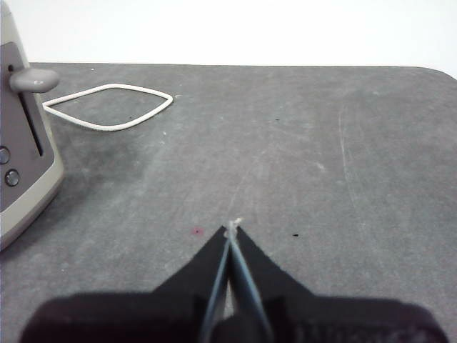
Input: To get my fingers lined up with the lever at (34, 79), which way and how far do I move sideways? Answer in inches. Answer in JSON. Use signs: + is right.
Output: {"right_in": -5.8}
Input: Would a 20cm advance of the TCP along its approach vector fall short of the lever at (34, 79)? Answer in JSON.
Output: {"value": false}
